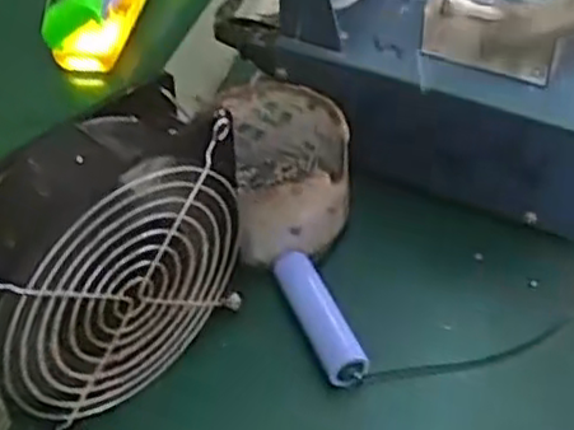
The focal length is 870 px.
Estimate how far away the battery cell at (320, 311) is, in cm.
38.4
